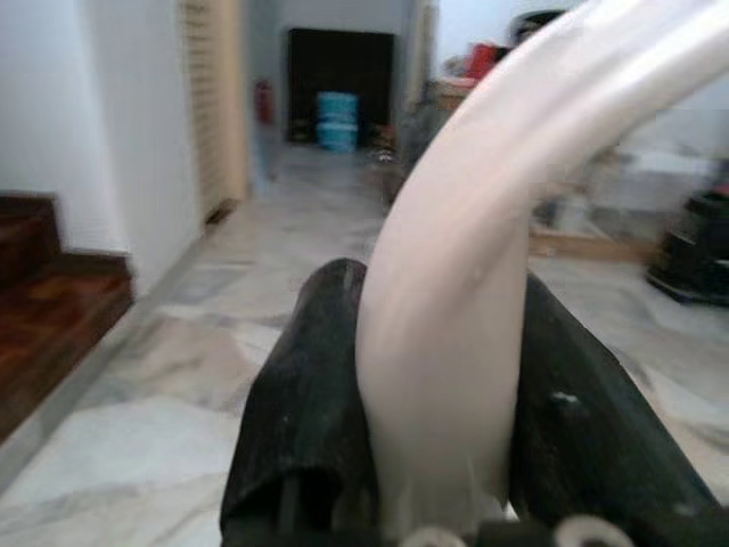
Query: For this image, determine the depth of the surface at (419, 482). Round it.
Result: About 6cm.
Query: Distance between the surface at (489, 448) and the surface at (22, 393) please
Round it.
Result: I get 111cm.
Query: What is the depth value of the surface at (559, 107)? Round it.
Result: Maybe 6cm.
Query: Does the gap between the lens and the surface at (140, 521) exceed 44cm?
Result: Yes.
